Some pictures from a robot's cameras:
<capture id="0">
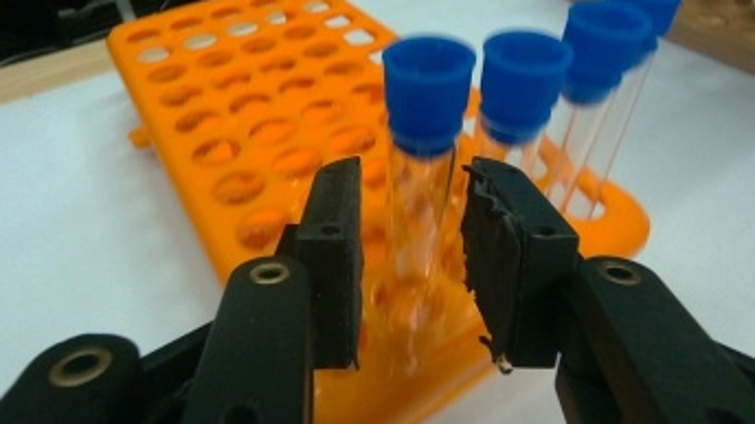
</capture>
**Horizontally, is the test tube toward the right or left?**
right

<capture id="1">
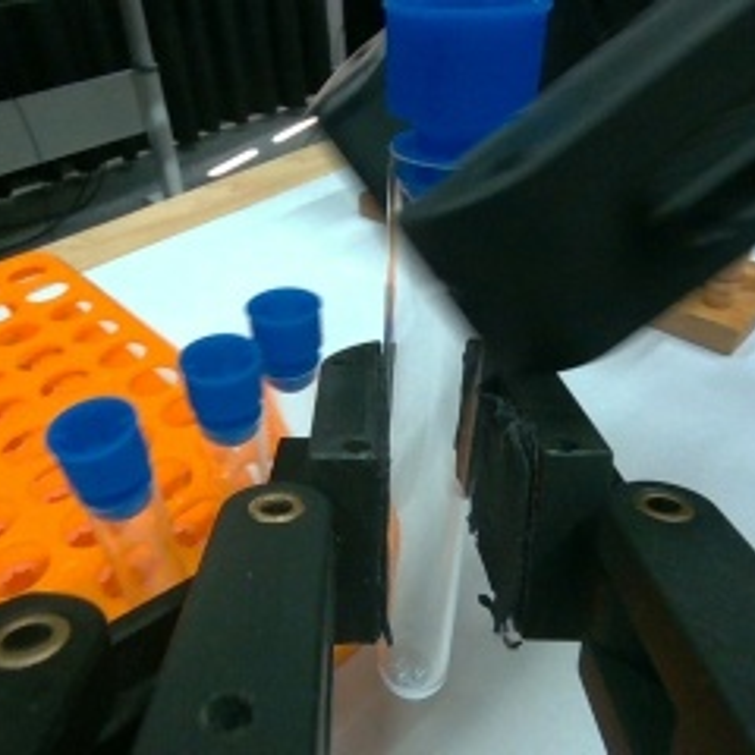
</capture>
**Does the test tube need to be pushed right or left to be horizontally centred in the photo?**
right

